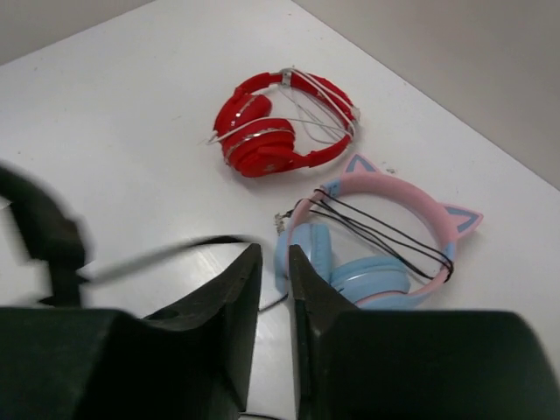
Drawing a vertical line through the red headphones located at (257, 140), how many of the headset located at (372, 282) and the red headphones located at (257, 140) lie strictly to its left in the picture: none or one? Format: JSON
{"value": "none"}
If a perception system reported the headset located at (372, 282)'s side relative to the gripper in the camera view without error, which side would it report, right or left? Format: JSON
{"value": "right"}
Scanning upward from the bottom edge of the image, which of the red headphones located at (257, 140) or the headset located at (372, 282) do you hit first? Format: JSON
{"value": "the headset"}
